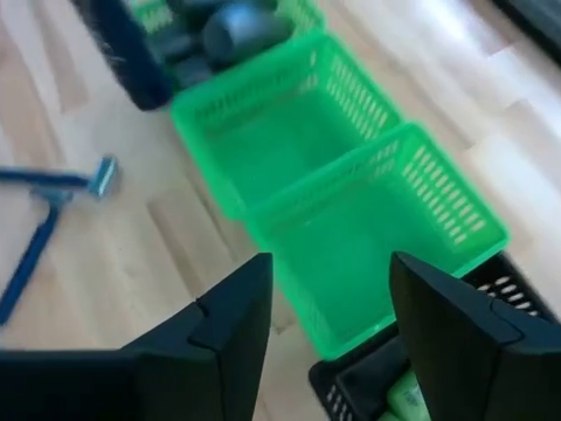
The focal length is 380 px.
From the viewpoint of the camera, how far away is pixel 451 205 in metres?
0.285

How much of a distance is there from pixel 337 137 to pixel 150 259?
0.193m

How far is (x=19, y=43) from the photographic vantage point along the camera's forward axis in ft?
1.358

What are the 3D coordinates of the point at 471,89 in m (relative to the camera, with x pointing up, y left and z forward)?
(0.116, -0.184, 0.355)

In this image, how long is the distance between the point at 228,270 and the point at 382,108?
180 mm

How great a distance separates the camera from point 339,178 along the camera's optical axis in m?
0.293

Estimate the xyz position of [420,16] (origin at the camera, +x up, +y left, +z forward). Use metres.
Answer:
(0.203, -0.146, 0.389)

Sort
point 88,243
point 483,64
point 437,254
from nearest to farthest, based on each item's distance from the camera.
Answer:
1. point 437,254
2. point 88,243
3. point 483,64

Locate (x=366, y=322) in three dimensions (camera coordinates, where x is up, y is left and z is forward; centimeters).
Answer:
(-8.5, -6.5, 28.7)

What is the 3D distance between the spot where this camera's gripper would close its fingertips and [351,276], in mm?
200

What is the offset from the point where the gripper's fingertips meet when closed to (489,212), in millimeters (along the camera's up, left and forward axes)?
(17, -127, 146)

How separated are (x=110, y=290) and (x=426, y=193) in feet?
0.882

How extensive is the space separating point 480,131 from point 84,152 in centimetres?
36.6

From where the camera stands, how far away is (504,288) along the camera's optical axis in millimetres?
256

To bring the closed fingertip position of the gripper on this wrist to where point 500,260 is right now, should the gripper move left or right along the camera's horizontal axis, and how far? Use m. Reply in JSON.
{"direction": "right", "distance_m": 0.133}

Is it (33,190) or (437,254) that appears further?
(33,190)

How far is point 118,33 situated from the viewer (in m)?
0.194

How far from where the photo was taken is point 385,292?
0.968 feet

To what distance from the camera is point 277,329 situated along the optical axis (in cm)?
29.6

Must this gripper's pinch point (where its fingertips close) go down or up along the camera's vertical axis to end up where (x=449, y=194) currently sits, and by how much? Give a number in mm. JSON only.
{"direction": "up", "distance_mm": 30}

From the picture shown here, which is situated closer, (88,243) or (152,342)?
(152,342)

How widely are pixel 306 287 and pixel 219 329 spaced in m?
0.242

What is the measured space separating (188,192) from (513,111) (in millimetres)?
308

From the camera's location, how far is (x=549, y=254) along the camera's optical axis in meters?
0.297

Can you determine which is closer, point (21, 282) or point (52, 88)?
point (21, 282)

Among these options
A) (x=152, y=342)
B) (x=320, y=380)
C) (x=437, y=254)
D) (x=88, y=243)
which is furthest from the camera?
(x=88, y=243)

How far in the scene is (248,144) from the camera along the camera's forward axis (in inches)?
13.74
